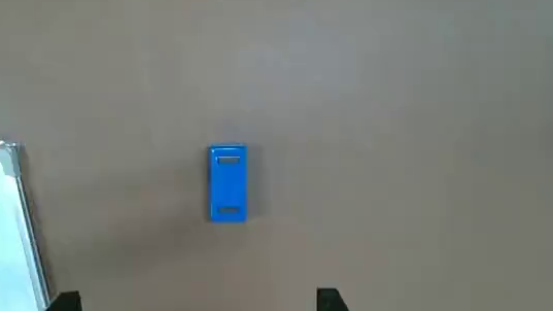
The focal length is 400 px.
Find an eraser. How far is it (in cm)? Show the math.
Location: (226, 182)
Edges: (227, 145), (227, 222)
Span in the image = 222 − 145 = 77 px
Physical span ≈ 11.0 cm
Distance from the camera = focal length × physical span ÷ span in the image = 400 × 11.0 ÷ 77 = 57.1 cm
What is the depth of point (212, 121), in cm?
58.4
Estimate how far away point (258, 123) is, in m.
0.583
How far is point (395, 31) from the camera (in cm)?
56.7
